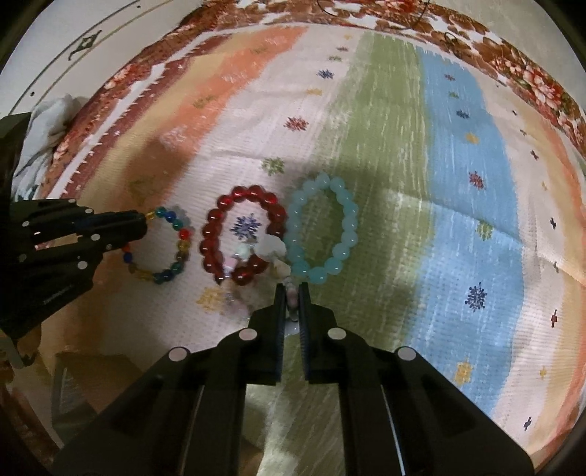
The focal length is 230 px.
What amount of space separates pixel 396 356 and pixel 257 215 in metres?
0.133

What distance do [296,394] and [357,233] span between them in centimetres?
11.7

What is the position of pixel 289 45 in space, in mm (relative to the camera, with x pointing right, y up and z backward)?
(-7, 334, -286)

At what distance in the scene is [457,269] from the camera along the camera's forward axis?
5.33 inches

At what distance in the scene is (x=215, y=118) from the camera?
21.7cm

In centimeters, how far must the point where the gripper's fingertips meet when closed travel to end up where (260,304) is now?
2.7

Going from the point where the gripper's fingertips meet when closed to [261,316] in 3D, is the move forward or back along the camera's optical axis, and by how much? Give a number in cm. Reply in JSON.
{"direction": "back", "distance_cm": 3.6}

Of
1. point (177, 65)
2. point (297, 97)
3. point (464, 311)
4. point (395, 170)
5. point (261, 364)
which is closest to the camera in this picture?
point (261, 364)

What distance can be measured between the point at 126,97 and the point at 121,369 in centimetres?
48.2

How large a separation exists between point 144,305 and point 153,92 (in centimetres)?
36.8

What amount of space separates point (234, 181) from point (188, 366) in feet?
0.494

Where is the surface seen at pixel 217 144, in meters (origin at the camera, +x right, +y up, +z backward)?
(-0.075, 0.092, -0.201)

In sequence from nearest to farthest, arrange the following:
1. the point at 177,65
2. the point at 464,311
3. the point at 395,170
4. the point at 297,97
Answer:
the point at 464,311 < the point at 395,170 < the point at 297,97 < the point at 177,65

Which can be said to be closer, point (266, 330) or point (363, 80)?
point (266, 330)

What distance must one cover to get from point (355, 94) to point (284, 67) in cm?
11.8

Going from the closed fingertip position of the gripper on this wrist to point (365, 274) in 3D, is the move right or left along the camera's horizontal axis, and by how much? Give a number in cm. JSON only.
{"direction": "right", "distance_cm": 4.7}

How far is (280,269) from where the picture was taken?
146mm

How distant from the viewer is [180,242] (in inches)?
6.44

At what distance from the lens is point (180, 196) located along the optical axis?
7.17 inches

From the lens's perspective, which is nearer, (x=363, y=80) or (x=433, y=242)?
(x=433, y=242)

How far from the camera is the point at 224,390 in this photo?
5.2 centimetres

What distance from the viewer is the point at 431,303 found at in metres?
0.130

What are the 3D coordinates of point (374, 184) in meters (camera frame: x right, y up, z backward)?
(0.065, 0.042, -0.168)

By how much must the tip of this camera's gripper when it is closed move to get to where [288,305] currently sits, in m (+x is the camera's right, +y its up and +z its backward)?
(-0.004, 0.001, 0.015)

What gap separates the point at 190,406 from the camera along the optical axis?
0.051m

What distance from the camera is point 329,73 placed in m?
0.237
